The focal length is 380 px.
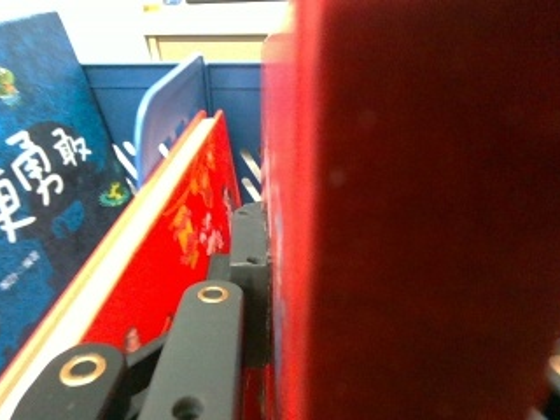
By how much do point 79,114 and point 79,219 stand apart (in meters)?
0.056

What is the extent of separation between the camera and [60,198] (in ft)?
0.587

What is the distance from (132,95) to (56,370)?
0.581 ft

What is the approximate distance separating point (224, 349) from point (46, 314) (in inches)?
5.79

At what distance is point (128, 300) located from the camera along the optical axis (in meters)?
0.097

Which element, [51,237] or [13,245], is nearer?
[13,245]

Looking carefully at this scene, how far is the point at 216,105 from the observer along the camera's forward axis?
202 mm

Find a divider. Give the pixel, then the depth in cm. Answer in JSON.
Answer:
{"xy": [167, 109], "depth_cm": 14.6}

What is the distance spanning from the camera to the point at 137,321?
0.329ft

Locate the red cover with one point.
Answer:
[452, 217]

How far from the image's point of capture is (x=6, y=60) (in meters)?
0.152

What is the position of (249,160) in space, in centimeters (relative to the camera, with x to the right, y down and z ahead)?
(-1.8, -2.9, 21.9)

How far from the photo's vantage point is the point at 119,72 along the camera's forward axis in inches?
7.77

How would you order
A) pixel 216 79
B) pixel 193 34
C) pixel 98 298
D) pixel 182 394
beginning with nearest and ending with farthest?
pixel 182 394 → pixel 98 298 → pixel 216 79 → pixel 193 34

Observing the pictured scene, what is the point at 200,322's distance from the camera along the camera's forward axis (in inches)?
2.69

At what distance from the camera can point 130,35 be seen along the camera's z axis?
1255 millimetres

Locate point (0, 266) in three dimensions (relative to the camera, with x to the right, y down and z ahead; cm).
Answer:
(-11.4, 2.3, 14.6)

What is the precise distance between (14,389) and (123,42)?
1.436 m

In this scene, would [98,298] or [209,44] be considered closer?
[98,298]
